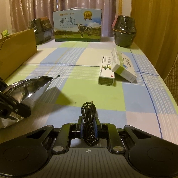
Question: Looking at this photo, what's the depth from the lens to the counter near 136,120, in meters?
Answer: 0.177 m.

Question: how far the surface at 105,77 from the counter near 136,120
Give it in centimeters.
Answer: Looks like 12.2 cm.

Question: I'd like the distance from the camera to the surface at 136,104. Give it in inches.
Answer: Depth: 8.3 in.

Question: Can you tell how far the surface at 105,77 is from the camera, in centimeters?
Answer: 24.3 cm, roughly.

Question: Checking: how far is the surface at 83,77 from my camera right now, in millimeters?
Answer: About 285 mm from the camera.

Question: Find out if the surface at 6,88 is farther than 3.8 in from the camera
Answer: yes

